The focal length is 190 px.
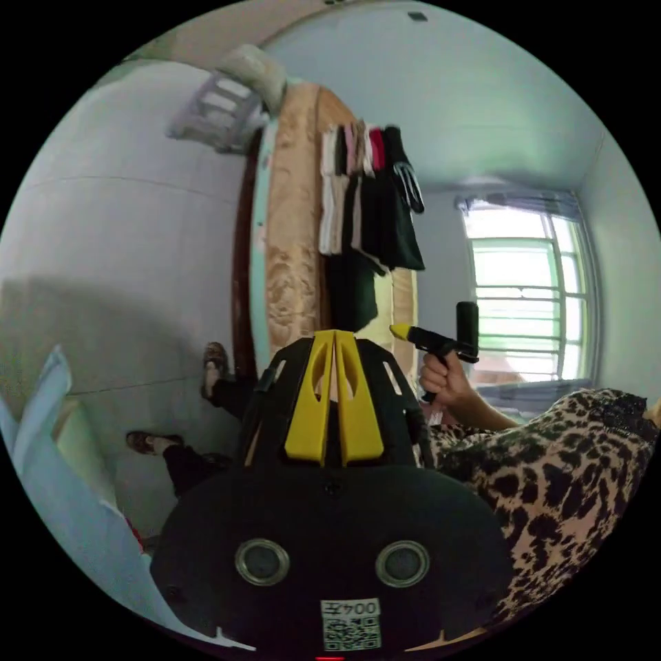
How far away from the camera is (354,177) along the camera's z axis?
411 millimetres

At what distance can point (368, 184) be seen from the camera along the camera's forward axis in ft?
1.344

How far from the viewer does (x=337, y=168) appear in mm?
405
